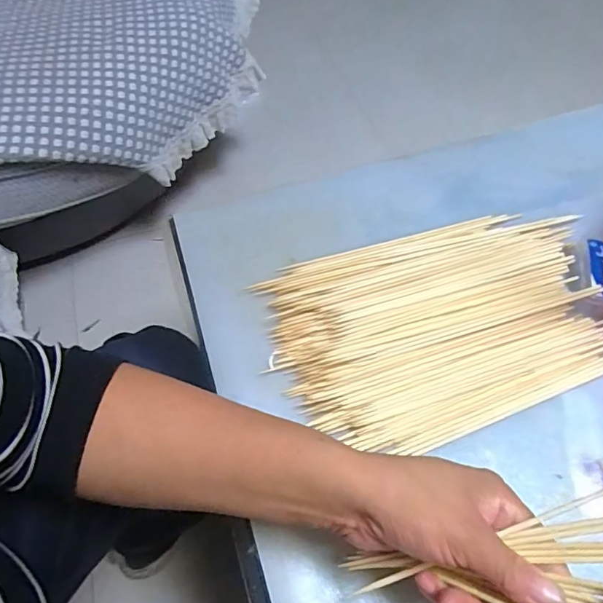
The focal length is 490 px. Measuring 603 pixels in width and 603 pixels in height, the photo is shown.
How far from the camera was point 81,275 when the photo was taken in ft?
3.507

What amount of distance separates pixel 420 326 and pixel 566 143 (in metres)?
0.354

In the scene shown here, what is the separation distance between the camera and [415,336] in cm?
44.6

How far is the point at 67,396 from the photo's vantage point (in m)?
0.357

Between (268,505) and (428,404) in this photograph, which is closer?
(268,505)

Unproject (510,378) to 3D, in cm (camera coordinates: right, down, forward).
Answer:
(18.4, 6.7, 43.4)

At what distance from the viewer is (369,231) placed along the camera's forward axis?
543 millimetres

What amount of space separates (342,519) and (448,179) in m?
0.435

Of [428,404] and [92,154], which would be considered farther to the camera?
[92,154]

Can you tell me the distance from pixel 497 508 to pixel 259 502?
5.52 inches

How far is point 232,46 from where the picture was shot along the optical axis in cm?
99.5

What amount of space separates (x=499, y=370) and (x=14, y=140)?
757 mm

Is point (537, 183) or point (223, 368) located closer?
point (223, 368)

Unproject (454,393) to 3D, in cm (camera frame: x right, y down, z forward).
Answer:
(13.1, 7.9, 42.4)

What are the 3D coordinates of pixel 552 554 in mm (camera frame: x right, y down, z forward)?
(139, 140, 276)

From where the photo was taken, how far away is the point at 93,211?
36.49 inches

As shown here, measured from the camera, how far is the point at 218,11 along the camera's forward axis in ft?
3.459

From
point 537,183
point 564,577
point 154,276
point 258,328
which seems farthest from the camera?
point 154,276

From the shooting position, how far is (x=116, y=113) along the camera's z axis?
82.5cm

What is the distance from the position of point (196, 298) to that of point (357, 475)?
26.5 centimetres

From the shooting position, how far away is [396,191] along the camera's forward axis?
571mm

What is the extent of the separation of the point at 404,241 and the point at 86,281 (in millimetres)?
798

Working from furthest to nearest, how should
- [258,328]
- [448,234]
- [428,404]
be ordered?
[448,234] → [258,328] → [428,404]
